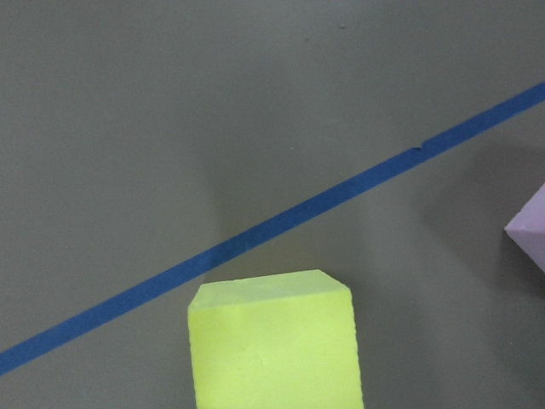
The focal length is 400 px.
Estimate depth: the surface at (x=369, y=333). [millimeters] 213 millimeters
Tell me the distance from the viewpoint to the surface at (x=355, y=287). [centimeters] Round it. 21 centimeters
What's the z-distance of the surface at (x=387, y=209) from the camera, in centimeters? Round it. 22 centimeters
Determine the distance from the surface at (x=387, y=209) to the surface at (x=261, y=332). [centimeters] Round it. 11 centimeters
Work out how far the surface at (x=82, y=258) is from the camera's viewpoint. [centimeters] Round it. 20 centimeters
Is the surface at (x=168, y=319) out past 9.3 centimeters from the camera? yes
